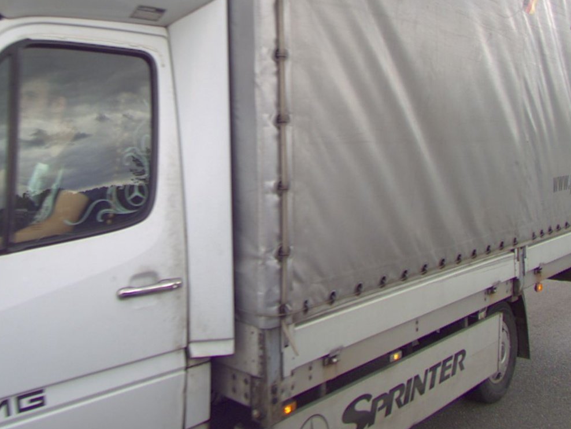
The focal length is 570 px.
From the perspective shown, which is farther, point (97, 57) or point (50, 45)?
point (97, 57)

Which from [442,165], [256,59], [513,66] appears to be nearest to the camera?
[256,59]

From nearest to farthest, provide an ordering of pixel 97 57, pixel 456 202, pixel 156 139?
pixel 97 57 < pixel 156 139 < pixel 456 202

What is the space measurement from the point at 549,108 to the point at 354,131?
2364 mm

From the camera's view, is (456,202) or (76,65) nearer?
(76,65)

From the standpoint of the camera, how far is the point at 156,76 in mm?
2228

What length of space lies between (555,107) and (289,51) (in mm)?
2658

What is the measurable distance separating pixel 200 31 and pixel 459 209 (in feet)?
5.49

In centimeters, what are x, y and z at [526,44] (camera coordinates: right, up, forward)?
(143, 99, 375)

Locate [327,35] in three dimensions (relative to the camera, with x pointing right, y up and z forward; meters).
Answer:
(0.15, 0.64, 2.16)

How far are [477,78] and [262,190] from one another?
1.53m

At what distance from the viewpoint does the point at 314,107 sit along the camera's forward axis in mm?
2049

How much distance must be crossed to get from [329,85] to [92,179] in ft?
2.85

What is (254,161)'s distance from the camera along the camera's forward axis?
2.21 metres

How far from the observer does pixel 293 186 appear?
2.15 meters

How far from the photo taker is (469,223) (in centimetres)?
324

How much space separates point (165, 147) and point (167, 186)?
170 millimetres

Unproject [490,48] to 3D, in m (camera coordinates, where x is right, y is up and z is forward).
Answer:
(1.06, 0.84, 3.22)

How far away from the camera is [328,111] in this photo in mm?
2195

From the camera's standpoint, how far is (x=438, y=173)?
2879 millimetres

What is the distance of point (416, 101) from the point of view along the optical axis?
2687 mm

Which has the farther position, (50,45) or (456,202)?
(456,202)

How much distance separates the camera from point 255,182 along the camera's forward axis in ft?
7.23
